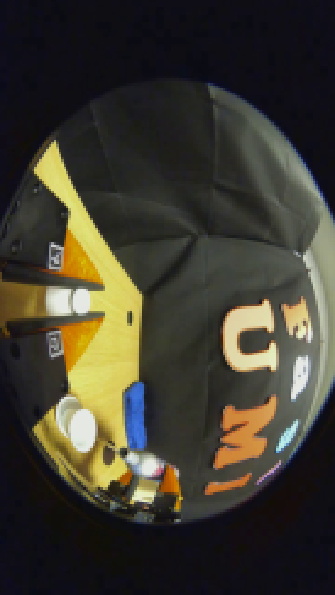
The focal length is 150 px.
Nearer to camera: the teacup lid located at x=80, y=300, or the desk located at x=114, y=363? The teacup lid.
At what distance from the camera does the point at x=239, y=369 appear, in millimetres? 487 mm.
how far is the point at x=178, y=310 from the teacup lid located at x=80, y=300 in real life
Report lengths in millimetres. 593 mm.
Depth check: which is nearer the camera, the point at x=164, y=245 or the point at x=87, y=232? The point at x=87, y=232.
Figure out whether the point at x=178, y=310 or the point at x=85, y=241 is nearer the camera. The point at x=85, y=241.
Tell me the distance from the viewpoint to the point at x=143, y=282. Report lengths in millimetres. 744 mm.
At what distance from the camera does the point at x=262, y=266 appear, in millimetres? 589 mm.
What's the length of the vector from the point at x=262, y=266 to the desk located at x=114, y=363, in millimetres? 841 mm.
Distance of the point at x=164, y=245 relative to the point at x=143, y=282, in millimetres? 222 mm.
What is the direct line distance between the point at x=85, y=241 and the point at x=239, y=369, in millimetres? 714 mm.
